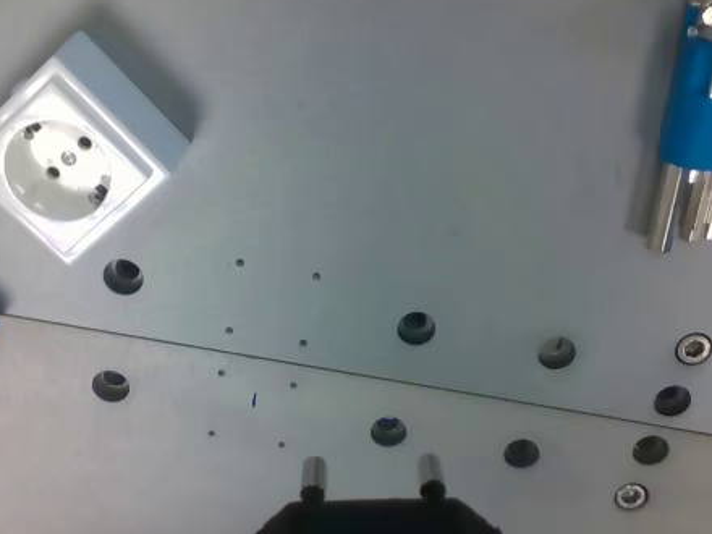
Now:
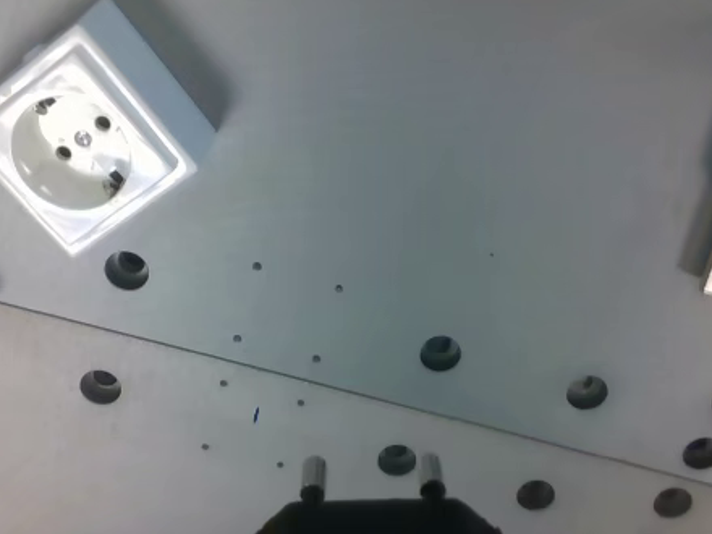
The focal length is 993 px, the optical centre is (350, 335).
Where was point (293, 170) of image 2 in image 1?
[263, 171]
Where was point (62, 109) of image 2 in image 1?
[47, 133]
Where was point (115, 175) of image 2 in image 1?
[100, 188]
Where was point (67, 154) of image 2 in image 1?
[56, 173]
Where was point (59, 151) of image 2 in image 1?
[48, 171]
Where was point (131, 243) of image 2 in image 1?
[124, 251]
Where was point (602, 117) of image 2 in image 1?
[538, 96]
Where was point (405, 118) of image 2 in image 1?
[359, 115]
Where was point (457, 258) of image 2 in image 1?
[421, 238]
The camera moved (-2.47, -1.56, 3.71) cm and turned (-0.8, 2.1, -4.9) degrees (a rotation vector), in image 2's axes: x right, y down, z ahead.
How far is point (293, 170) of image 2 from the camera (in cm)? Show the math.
In image 1: (263, 171)
Lens distortion: small
Without the rotation = (263, 171) rotated by (0.8, -2.1, 4.9) degrees = (241, 148)
Disparity in x = 241 - 293 = -52 px
Pixels from centre = 241 - 350 = -109 px
Depth = (focal length * move right - pixels from centre * move ahead) / disparity = (993 * (-2.47) - (-109) * 3.71) / (-52) = (-2452.71 - (-404.39)) / (-52) = -2048.32 / (-52) = 39.4 cm
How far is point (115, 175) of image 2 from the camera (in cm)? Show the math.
In image 1: (100, 188)
Lens distortion: small
Without the rotation = (100, 188) rotated by (0.8, -2.1, 4.9) degrees = (75, 150)
Disparity in x = 75 - 115 = -40 px
Pixels from centre = 75 - 350 = -275 px
Depth = (focal length * move right - pixels from centre * move ahead) / disparity = (993 * (-2.47) - (-275) * 3.71) / (-40) = (-2452.71 - (-1020.25)) / (-40) = -1432.46 / (-40) = 35.8 cm
